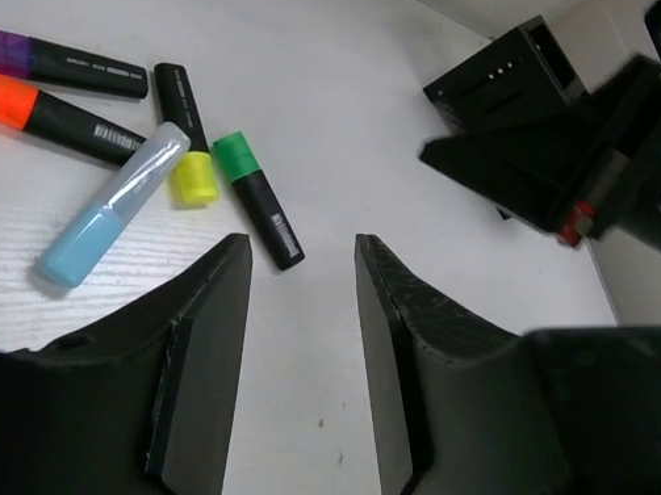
Query: To reach the orange marker at column 4, row 100 from the image centre, should the gripper move towards or away from the image's left edge? Format: JSON
Result: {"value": "towards"}
Query: In a left-right flipped copy of this image, is the purple marker at column 9, row 54 to the left or right of the gripper? Format: JSON
Result: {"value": "right"}
Query: Suppose the image is mirrored so that its top and bottom trade places. Is the orange marker at column 4, row 100 then on the right or left side? Format: JSON
Result: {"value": "left"}
Query: Which side edge of the image, right or left, would the purple marker at column 9, row 54 reach if pushed sideways along the longest route out? Format: JSON
Result: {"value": "right"}
